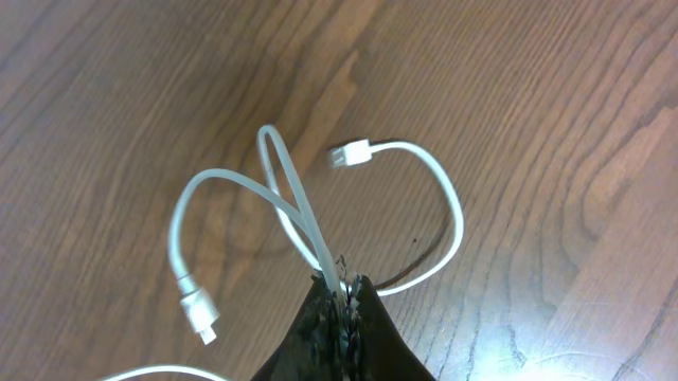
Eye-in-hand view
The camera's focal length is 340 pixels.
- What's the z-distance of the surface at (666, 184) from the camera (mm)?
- roughly 208 mm
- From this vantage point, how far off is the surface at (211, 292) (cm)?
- roughly 23.1 cm
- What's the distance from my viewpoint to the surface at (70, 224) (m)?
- roughly 0.246 m
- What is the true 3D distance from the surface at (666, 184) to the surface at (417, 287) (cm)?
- roughly 16.4 cm
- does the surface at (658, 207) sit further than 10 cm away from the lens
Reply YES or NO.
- YES
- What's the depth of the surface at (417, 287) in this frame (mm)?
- roughly 218 mm
